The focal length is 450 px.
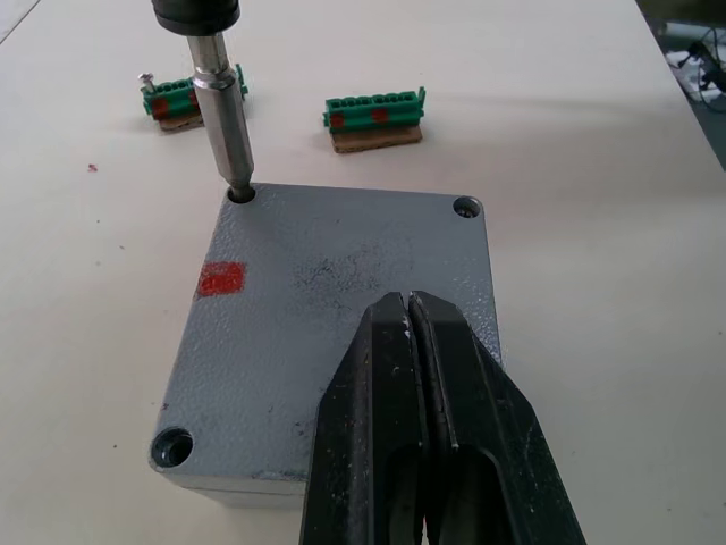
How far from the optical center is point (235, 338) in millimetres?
92

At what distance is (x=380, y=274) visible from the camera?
10.2 cm

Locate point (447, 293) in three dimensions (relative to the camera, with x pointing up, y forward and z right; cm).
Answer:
(-0.6, 10.4, 2.0)

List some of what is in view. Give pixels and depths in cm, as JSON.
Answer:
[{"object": "lid", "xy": [342, 260], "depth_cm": 10.3}]

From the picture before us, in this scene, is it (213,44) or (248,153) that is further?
(248,153)

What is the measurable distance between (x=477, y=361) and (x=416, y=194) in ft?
0.205

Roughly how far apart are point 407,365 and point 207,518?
0.077 metres

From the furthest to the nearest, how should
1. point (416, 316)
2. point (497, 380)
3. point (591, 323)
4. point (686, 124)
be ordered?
point (686, 124) → point (591, 323) → point (416, 316) → point (497, 380)

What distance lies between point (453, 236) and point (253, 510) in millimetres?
85

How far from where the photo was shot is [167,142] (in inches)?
7.64

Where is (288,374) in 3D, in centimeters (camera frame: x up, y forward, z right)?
(-2.0, 8.8, -1.4)

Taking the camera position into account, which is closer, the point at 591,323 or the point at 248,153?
the point at 248,153

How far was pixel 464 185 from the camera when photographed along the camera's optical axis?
18.7 cm

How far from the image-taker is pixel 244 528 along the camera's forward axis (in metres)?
0.110

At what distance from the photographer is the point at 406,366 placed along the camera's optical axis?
70 millimetres

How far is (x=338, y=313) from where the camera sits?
0.311 feet

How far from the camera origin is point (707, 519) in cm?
11.5
